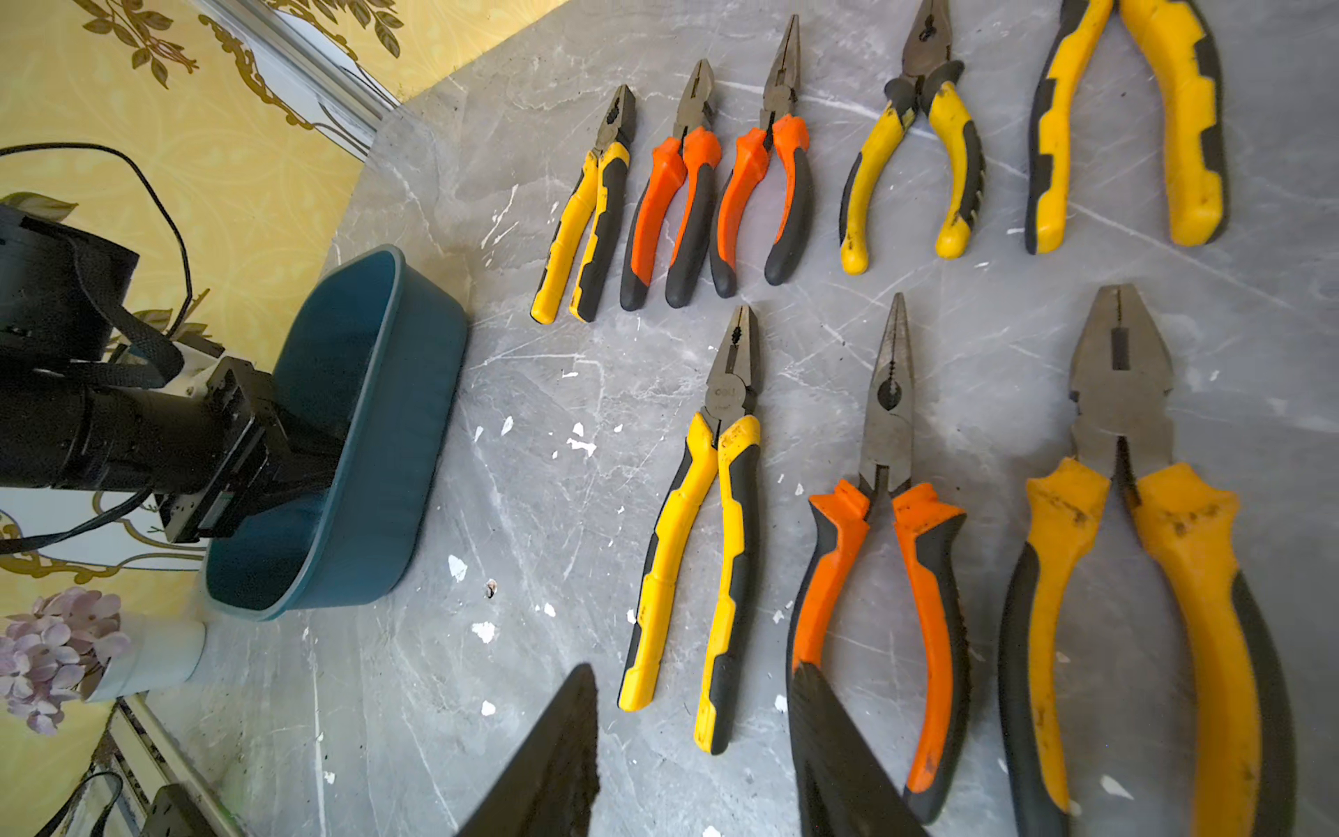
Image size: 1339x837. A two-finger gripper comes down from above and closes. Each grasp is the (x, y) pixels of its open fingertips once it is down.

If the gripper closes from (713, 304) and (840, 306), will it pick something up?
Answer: No

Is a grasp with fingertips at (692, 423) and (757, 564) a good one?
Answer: No

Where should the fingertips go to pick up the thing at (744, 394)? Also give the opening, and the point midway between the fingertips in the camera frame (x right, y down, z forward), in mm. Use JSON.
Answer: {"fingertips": [[658, 491], [789, 515]], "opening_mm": 68, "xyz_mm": [16, 35, 218]}

